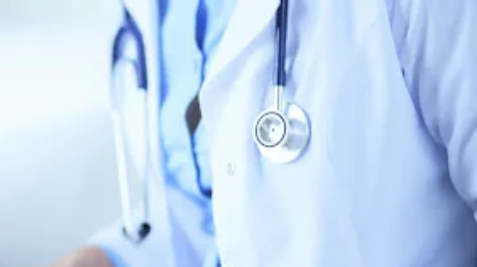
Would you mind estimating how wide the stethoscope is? Roughly 0.6 ft
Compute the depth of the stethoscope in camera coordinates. Roughly 4.4 ft
